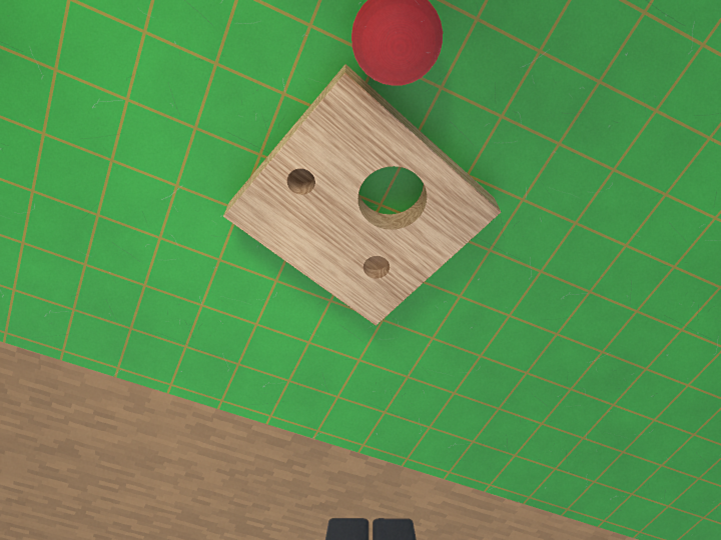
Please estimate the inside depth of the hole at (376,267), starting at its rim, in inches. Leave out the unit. 0.4
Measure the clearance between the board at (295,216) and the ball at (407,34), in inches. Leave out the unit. 0.3
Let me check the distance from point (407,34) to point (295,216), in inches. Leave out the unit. 4.6
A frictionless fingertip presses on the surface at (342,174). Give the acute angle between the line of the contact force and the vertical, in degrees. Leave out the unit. 0
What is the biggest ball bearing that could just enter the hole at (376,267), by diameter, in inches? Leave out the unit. 0.6
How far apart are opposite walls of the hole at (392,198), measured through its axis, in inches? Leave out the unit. 1.5
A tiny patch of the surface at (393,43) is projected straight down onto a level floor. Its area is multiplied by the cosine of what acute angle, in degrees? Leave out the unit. 9
